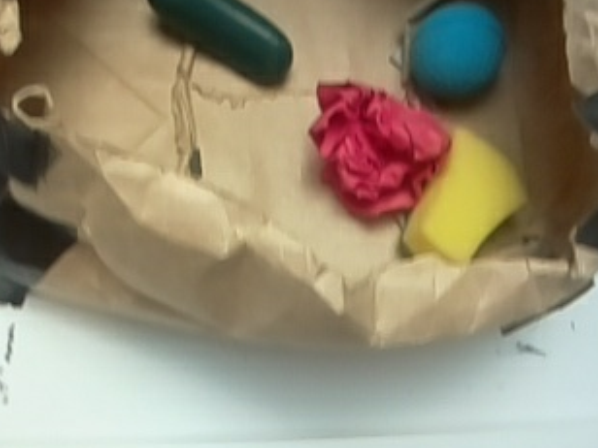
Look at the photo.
<question>How far does the camera sit from the pickle at (220, 22)? Answer in a sentence.</question>
<answer>I'd estimate 31 centimeters.</answer>
<question>If I'm looking through this camera, how far away is point (364, 156)? Tell me briefly.</question>
<answer>Estimated at 29 centimeters.</answer>
<question>please estimate depth for point (113, 37)
Tell me briefly.</question>
<answer>32 centimeters.</answer>
<question>Give me the range from the camera to point (74, 111). Tell me briefly.</question>
<answer>Depth: 30 centimeters.</answer>
<question>What distance separates point (468, 132) from the camera? Tell me briefly.</question>
<answer>31 centimeters or so.</answer>
<question>Could you work out the distance between the pickle at (220, 22) and point (113, 37)? Answer in a sentence.</question>
<answer>That's roughly 5 centimeters.</answer>
<question>how far away is point (484, 377) from the camera in this shot
Tell me briefly.</question>
<answer>30 centimeters or so.</answer>
